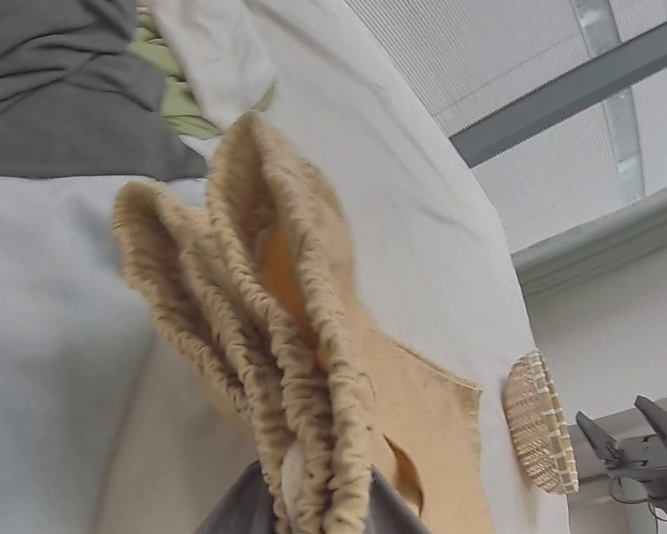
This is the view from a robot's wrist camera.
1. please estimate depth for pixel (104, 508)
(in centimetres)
11.6 cm
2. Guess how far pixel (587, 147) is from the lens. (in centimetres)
136.1 cm
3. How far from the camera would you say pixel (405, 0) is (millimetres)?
1029 mm
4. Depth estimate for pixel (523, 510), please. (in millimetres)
508 mm
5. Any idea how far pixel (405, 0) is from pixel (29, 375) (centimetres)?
134.7 cm
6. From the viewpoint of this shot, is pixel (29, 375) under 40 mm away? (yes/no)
no
